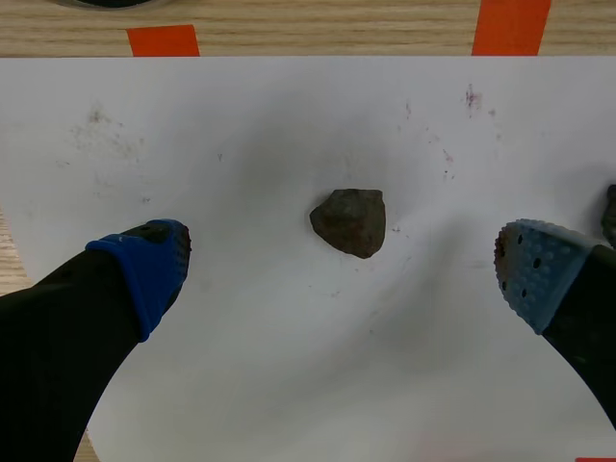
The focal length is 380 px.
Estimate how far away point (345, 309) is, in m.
0.159
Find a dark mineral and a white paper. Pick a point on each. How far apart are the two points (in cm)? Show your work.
Dark mineral: at (351, 221), depth ~ 11.8 cm
White paper: at (290, 385), depth ~ 17.9 cm
Gap in the image plane ~ 7.8 cm
Depth gap = 17.9 - 11.8 = 6.1 cm
Straight-line distance = sqrt(gap in the image plane**2 + depth gap**2) = sqrt(7.8**2 + 6.1**2) = 9.9 cm
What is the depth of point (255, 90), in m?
0.119
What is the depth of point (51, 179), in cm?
13.1
